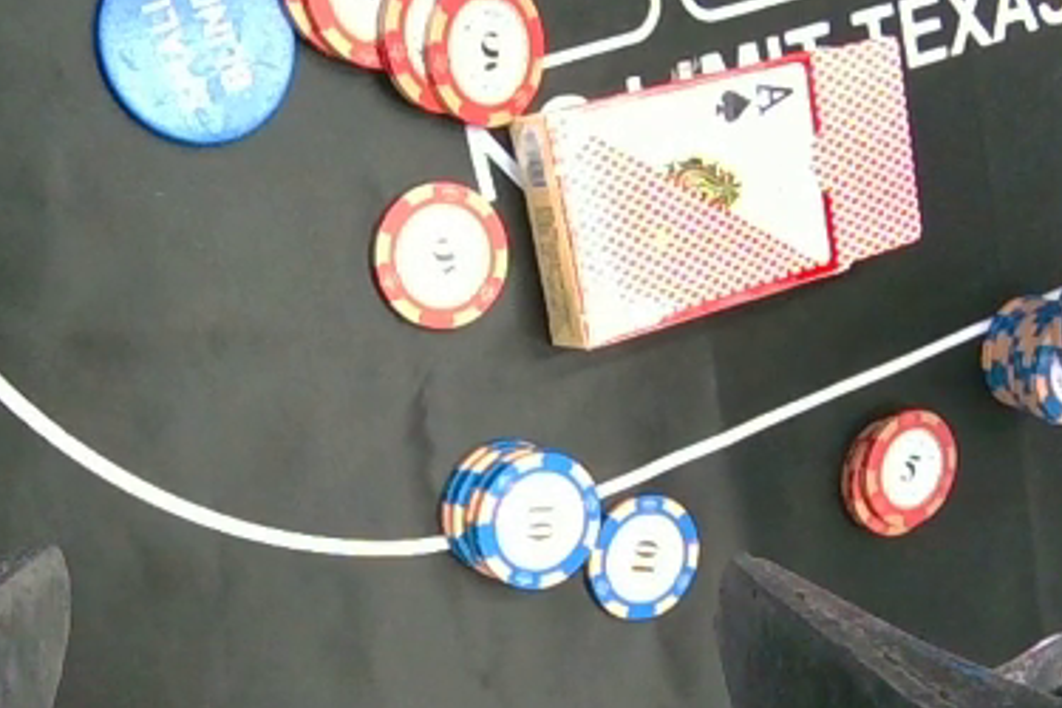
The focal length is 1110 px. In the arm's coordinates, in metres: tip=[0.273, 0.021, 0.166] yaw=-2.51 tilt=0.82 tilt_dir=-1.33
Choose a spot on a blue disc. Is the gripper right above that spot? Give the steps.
Blue disc: pixel (193, 32)
Where the gripper would land: (173, 440)
Error right in the image ≈ 0.005 m
Error up in the image ≈ 0.102 m
Image right, in the arm's axes = (cos(yaw), sin(yaw)) = (cos(-2.51), sin(-2.51)) = (-0.807, -0.590)
Image up, in the arm's axes = (-sin(yaw), cos(yaw)) = (0.590, -0.807)
Move = error right * image right + error up * image up = 0.005 * (-0.807, -0.590) + 0.102 * (0.590, -0.807) = (0.056, -0.085) m
Target = tip + move = (0.273, 0.021) + (0.056, -0.085) = (0.329, -0.064) m
Distance to move = sqrt(0.056^2 + (-0.085)^2) = 0.102 m
Lined up (within 0.02 m)? 0.102 >= 0.02, so no
